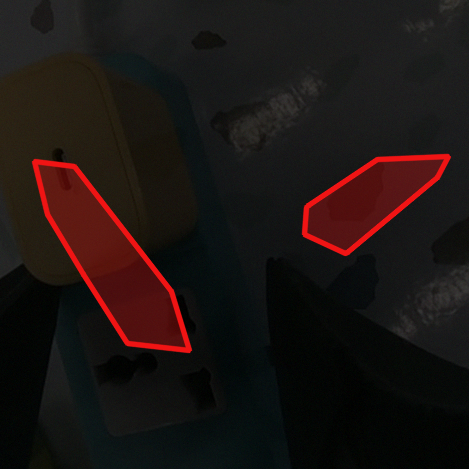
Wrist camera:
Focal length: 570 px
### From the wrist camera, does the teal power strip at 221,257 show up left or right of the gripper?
Right.

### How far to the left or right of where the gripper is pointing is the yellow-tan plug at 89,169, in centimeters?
Left 1.2 centimetres.

